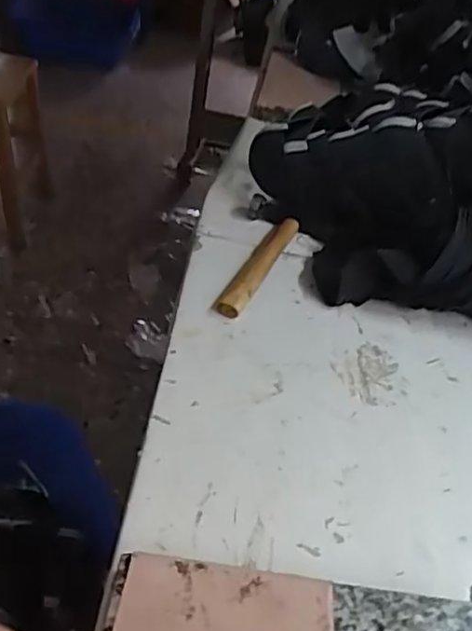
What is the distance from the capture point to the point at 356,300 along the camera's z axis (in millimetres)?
758

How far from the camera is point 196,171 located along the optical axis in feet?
8.257

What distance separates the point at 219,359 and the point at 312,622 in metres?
0.292

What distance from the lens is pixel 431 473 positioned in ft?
1.904

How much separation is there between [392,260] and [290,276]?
12.9cm

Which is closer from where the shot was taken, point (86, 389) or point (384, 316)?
point (384, 316)

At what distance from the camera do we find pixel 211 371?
2.108 ft

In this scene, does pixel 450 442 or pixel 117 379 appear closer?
pixel 450 442

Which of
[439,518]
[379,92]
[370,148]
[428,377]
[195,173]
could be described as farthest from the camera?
[195,173]

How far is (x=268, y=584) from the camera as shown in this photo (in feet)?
1.456

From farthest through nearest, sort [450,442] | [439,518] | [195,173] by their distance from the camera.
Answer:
[195,173], [450,442], [439,518]

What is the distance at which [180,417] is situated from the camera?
0.592 metres

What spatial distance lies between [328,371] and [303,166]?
0.357 m

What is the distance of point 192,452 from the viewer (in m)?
0.561

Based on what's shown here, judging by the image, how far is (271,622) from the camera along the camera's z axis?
425mm

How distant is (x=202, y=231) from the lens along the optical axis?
828 mm

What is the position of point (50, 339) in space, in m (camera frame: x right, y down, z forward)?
(-0.472, 0.063, 1.631)

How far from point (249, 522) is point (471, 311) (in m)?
0.394

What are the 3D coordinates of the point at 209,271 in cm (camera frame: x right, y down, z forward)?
(-3.2, -5.4, 79.4)

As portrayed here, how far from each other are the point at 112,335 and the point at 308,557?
129.6 cm

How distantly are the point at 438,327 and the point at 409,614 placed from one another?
1.288ft

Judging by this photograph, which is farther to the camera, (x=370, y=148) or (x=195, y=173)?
(x=195, y=173)

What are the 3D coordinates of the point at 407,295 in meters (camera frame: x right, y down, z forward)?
(0.200, -0.023, 0.737)
